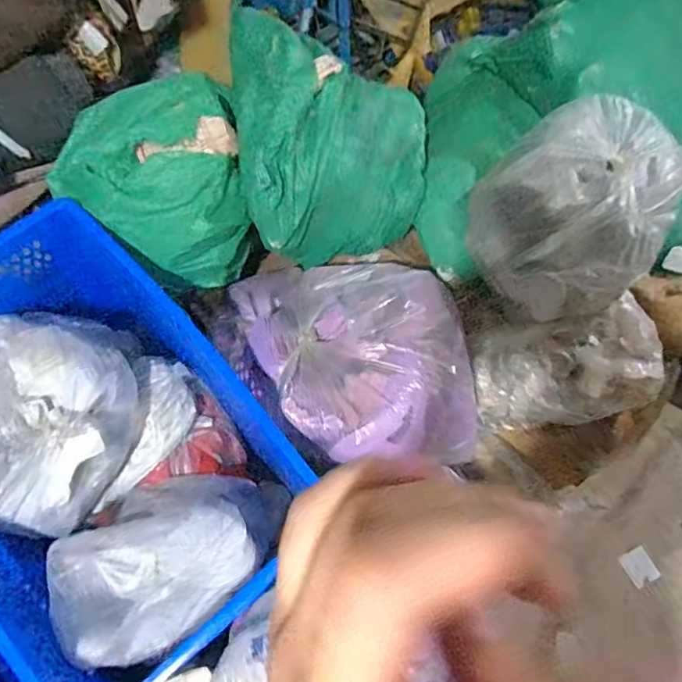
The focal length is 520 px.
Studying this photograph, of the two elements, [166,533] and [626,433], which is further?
[626,433]

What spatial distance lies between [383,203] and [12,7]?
0.78 meters

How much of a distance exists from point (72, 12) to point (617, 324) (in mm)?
1232

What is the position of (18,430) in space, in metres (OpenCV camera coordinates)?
(-0.518, 0.148, 0.817)

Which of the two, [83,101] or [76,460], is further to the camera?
[83,101]

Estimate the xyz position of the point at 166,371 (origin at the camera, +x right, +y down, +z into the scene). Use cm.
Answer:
(-37.8, 7.4, 112.2)

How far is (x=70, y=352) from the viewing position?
971 millimetres

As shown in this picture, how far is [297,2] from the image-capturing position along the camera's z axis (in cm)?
141.2

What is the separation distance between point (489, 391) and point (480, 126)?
702 millimetres

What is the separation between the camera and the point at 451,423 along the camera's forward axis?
0.97m

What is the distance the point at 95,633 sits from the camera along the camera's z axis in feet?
2.47

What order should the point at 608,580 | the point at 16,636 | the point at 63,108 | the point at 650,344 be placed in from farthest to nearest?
1. the point at 608,580
2. the point at 63,108
3. the point at 650,344
4. the point at 16,636

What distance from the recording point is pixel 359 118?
44.41 inches

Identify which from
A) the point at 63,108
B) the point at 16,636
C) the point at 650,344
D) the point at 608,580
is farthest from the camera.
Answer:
the point at 608,580

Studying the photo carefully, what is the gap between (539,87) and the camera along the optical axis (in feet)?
4.14

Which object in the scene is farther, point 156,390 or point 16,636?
point 156,390

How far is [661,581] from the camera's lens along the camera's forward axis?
1369 millimetres

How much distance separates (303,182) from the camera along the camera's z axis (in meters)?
1.05

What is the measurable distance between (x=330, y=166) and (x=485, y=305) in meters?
0.46

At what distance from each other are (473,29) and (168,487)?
66.09 inches

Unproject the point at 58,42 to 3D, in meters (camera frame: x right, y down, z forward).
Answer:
(-0.559, -0.577, 1.093)

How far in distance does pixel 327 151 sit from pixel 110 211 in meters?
0.43

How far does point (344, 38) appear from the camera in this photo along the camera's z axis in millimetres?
1523
